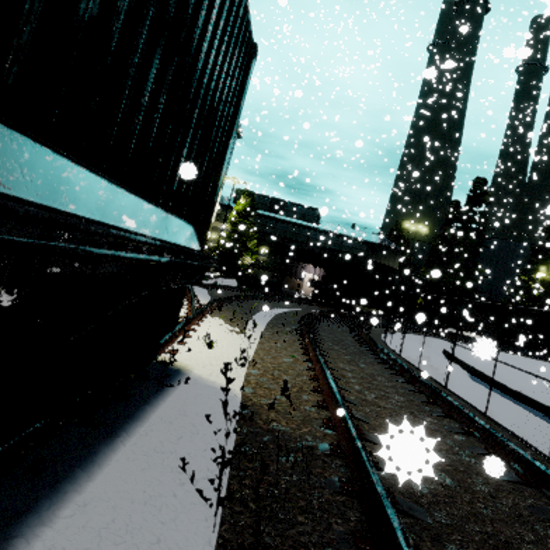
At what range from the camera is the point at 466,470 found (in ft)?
16.1

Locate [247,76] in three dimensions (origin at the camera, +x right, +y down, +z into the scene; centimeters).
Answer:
(-33, -242, 522)

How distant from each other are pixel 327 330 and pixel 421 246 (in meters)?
67.5

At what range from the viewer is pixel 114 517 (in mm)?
2460

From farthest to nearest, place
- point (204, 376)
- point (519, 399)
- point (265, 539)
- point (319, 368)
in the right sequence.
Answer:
point (519, 399)
point (319, 368)
point (204, 376)
point (265, 539)

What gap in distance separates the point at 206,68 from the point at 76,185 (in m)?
2.23

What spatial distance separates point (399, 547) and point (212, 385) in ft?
10.7

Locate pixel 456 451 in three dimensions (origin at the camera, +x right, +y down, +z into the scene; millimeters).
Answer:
(2107, 2011, 5523)

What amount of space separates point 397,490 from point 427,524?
452 mm

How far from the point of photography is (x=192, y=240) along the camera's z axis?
167 inches

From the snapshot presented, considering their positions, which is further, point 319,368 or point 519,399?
point 519,399

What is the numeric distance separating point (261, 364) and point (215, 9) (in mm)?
5739

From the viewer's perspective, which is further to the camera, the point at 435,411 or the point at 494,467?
the point at 435,411

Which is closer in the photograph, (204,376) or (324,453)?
(324,453)

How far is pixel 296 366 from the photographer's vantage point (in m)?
7.90

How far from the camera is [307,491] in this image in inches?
135

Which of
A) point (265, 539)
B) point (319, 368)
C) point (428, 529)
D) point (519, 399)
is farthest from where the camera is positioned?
point (519, 399)

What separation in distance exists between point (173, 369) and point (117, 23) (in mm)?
4148

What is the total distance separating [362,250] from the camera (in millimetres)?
51008

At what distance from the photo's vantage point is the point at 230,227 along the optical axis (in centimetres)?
4681

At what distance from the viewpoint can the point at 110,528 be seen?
2373mm

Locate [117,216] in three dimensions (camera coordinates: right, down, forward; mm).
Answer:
(-796, -299, 2230)

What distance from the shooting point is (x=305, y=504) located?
128 inches
